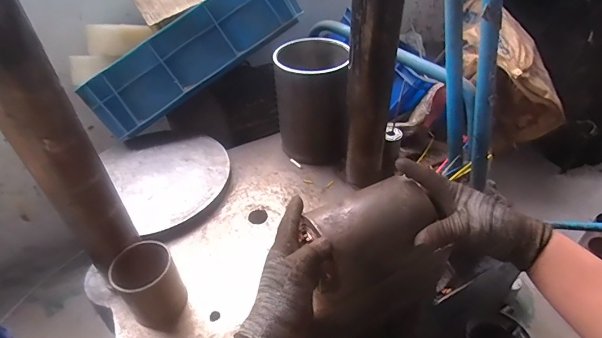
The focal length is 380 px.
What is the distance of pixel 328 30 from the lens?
862mm

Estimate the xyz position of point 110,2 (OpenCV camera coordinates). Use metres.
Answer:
(-0.427, -0.374, 0.845)

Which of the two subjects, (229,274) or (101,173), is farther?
(229,274)

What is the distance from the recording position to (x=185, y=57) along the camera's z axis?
69.2 centimetres

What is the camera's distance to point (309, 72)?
1.872ft

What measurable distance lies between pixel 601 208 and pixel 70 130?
4.679ft

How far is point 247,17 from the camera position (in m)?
0.705

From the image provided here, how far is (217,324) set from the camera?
18.52 inches

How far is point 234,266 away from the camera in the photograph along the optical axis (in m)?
0.531

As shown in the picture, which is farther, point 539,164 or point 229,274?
point 539,164

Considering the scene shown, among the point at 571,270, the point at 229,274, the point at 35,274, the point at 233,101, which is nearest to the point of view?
the point at 571,270

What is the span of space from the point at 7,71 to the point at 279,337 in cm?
33.0

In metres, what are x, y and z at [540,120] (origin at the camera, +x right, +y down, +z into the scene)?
(0.668, -0.136, 1.049)

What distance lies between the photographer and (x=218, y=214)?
60.8cm

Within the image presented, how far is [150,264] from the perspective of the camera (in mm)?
438

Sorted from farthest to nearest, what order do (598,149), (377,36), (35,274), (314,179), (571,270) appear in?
(598,149) → (35,274) → (314,179) → (377,36) → (571,270)

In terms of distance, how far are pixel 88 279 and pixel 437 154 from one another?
69.8cm

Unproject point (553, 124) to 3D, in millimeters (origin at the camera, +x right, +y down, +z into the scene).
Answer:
(705, -124, 1051)

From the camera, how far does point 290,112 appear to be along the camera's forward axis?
2.050 ft

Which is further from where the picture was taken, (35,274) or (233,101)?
(35,274)

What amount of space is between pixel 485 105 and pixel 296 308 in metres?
0.432

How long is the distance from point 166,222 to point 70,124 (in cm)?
24.0

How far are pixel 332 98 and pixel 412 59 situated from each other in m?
0.213
